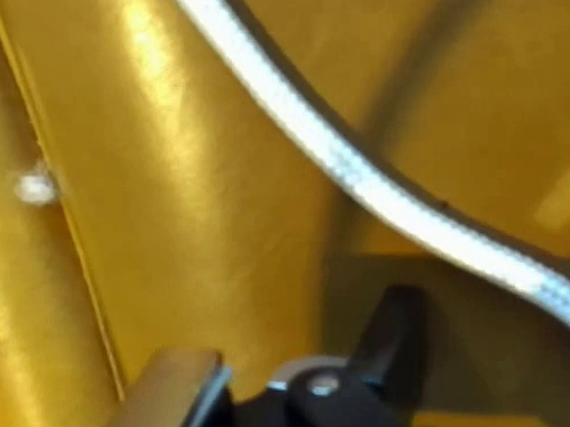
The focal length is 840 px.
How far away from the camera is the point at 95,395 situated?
200mm

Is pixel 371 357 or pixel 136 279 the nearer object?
pixel 371 357

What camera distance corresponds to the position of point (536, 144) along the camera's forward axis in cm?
14.7

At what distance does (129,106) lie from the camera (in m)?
0.178

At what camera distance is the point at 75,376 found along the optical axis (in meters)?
0.199

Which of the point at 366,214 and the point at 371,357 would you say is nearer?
the point at 371,357

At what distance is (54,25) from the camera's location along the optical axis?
0.592 feet

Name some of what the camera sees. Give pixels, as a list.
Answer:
- rope (418, 215)

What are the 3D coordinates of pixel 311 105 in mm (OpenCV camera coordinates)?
(5, -21, 162)

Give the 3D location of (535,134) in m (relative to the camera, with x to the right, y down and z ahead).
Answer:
(0.045, -0.014, 0.146)

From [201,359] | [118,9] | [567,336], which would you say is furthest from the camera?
[118,9]

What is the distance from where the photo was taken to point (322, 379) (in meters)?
0.121

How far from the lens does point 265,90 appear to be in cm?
16.1

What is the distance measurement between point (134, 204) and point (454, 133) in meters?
0.072

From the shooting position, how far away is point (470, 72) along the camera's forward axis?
0.149 meters

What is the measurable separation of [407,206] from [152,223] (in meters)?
0.058

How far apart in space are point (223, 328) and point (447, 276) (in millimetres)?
51

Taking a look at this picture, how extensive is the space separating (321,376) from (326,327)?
0.163 ft
